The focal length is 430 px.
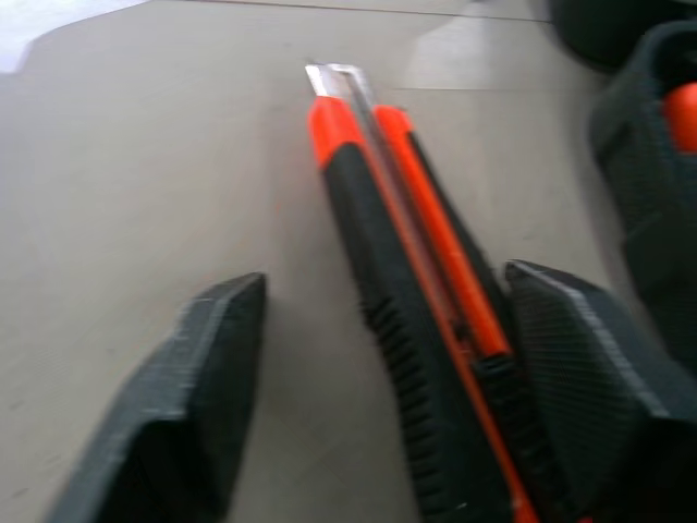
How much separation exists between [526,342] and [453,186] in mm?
51

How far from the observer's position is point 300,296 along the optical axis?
100 mm

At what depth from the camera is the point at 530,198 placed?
126 mm

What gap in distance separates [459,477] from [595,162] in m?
0.112

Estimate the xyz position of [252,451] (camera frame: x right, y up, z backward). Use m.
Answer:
(-0.019, -0.036, -0.081)

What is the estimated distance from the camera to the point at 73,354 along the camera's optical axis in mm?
88

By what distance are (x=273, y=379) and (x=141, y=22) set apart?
4.67 inches

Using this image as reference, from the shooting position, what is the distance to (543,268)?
0.093 meters

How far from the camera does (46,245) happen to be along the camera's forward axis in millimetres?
97

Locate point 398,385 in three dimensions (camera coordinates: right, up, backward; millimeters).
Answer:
(9, -24, -84)

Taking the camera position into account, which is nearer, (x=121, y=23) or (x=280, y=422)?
(x=280, y=422)

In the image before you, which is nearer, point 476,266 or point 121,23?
point 476,266

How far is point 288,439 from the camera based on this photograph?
0.277 ft

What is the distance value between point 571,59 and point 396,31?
0.228ft

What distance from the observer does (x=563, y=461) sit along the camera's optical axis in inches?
2.84

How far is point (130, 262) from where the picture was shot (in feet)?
0.323

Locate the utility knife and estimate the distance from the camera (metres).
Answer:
(414, 295), 0.087 metres

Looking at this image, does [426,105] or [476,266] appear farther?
[426,105]
